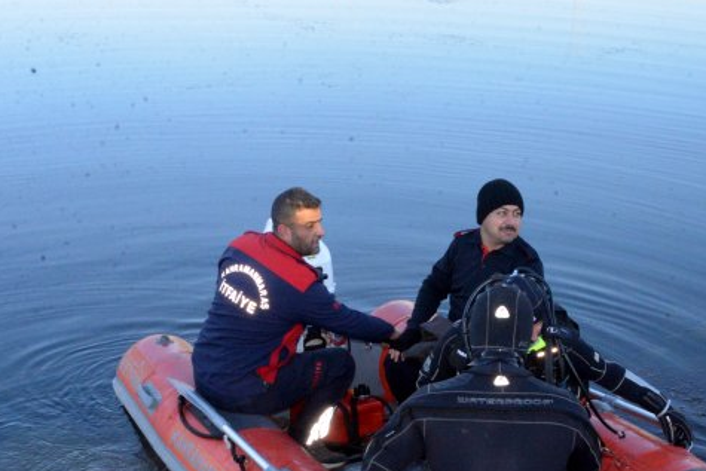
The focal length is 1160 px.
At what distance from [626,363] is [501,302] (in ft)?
13.0

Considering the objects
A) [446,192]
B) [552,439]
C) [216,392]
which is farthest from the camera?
[446,192]

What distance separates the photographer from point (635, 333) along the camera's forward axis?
27.5ft

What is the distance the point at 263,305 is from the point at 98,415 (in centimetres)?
194

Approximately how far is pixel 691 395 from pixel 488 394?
12.6 feet

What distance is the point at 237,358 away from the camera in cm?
616

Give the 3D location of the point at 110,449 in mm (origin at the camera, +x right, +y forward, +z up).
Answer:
(-1441, 6952, -1280)

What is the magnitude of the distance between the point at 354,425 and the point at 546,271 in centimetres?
341

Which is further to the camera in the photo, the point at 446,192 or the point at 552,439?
the point at 446,192

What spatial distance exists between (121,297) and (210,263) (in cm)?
87

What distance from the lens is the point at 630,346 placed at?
323 inches

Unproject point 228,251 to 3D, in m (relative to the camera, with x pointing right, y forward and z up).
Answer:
(-0.64, 6.06, -0.09)

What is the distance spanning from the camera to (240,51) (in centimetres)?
1541

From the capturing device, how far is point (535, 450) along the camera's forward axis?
412cm

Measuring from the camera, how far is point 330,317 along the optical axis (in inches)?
239

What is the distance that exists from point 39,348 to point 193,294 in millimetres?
1304

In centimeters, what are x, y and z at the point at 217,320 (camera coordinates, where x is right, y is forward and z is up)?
(-72, 621, -45)

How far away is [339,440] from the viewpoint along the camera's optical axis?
263 inches

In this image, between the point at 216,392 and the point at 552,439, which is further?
the point at 216,392

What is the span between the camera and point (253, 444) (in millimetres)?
6053

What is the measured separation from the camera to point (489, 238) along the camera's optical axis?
21.0ft

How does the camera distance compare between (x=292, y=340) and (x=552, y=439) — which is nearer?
(x=552, y=439)

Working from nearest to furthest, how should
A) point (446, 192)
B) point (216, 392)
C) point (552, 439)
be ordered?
point (552, 439)
point (216, 392)
point (446, 192)
